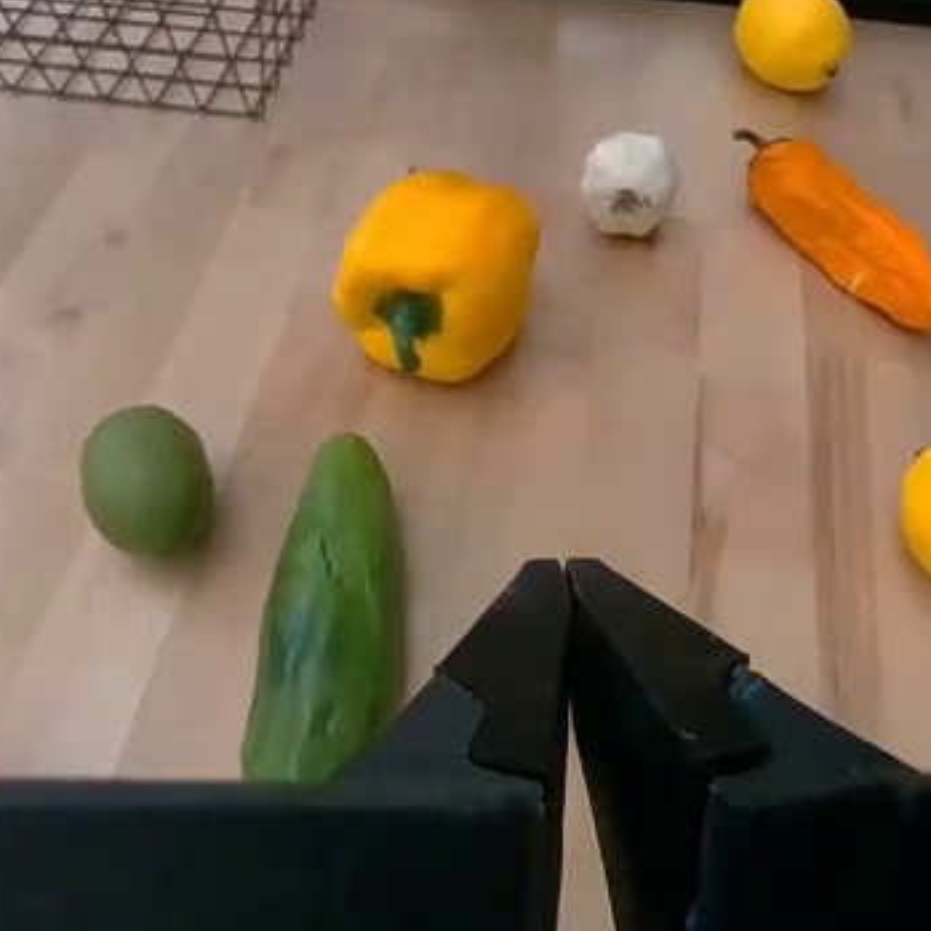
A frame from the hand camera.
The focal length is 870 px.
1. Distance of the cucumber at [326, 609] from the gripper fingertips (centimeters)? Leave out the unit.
17.8
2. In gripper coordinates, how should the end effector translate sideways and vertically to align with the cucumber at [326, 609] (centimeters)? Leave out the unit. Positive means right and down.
(-5.9, 8.3)
